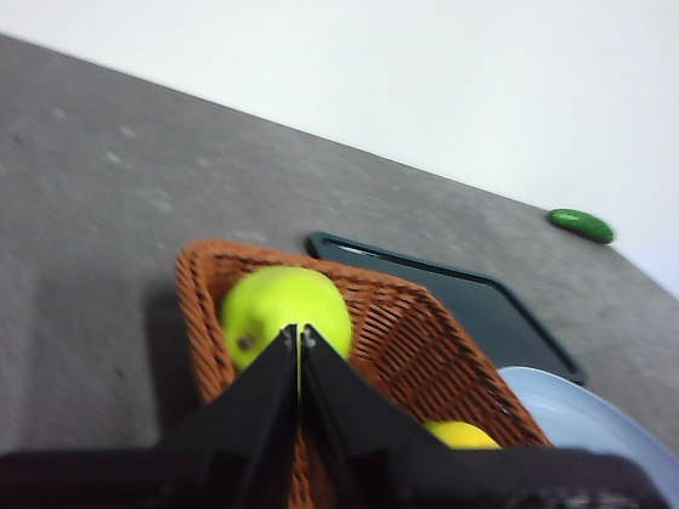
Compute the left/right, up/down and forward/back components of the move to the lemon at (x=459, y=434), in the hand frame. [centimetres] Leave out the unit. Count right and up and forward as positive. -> +7.6, -11.1, +9.9
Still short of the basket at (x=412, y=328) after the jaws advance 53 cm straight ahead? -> no
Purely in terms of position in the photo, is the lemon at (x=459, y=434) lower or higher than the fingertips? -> lower
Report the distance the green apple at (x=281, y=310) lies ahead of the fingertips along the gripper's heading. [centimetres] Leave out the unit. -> 12.0
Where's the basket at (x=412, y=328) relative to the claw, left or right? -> right
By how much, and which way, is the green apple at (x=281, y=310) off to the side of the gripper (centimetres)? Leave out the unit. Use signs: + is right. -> -0.9
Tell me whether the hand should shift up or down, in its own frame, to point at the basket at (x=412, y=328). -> down
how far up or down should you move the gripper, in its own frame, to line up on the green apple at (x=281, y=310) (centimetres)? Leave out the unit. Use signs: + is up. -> -5.7
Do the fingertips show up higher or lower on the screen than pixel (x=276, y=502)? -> higher
